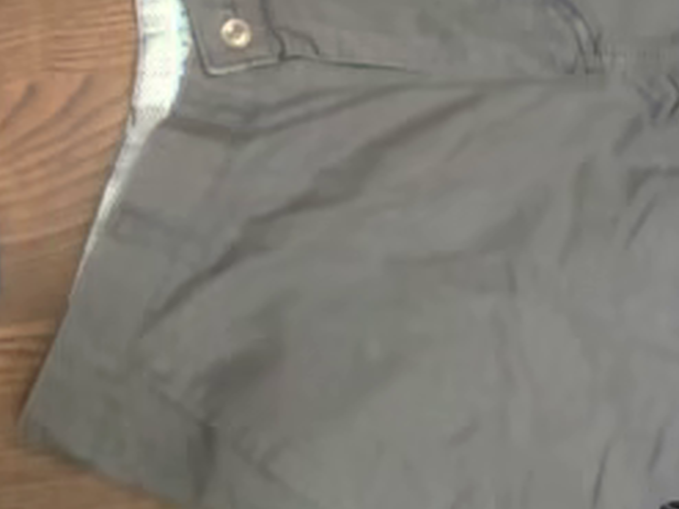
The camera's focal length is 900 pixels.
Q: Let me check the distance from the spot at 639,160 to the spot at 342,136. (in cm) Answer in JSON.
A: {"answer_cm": 15.9}
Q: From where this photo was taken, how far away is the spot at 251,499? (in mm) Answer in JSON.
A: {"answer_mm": 449}
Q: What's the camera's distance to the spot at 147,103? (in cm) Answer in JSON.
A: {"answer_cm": 45.6}
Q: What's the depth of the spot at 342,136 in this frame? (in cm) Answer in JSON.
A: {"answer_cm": 47.0}
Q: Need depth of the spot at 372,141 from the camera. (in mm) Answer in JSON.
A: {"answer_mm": 472}
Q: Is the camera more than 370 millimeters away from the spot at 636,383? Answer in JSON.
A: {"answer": true}
